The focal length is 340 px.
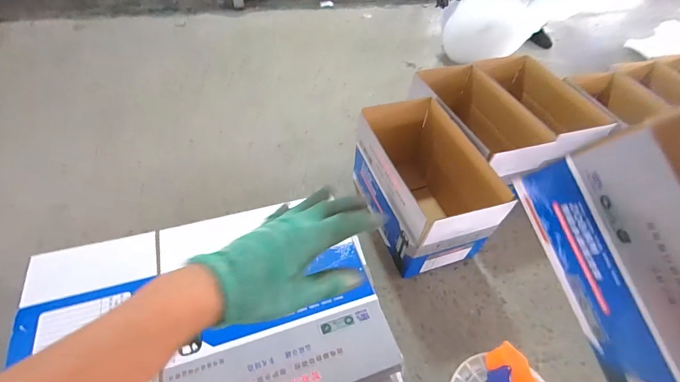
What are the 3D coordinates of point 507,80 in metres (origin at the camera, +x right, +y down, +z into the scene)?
(0.631, -0.418, 1.267)

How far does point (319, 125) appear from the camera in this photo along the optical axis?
1300 millimetres

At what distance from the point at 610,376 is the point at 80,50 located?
2113 millimetres

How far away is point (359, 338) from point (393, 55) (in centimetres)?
140.0

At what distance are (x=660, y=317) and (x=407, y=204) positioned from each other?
1.489 ft

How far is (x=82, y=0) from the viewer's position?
1.666 metres

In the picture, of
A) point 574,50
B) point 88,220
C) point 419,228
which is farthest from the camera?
point 574,50

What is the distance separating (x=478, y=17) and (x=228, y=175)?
127.1 centimetres

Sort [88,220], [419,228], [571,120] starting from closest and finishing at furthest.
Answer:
[419,228], [88,220], [571,120]

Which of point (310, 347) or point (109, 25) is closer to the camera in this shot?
point (310, 347)

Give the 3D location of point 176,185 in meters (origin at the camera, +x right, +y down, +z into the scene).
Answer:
(-0.514, -0.018, 1.056)

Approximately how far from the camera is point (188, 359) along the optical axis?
568 mm

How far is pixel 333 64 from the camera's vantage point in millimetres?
1526

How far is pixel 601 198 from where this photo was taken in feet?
1.380

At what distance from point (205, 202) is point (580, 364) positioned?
108.2 centimetres

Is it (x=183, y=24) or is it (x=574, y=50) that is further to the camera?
(x=574, y=50)

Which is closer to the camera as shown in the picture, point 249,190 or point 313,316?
point 313,316

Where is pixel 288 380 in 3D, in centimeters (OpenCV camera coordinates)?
(-8.6, 31.5, 55.7)

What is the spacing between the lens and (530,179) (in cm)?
55.5

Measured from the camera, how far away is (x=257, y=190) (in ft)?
3.580

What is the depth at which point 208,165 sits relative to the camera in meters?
1.132

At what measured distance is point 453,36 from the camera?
5.116ft

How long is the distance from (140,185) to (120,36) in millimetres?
1027
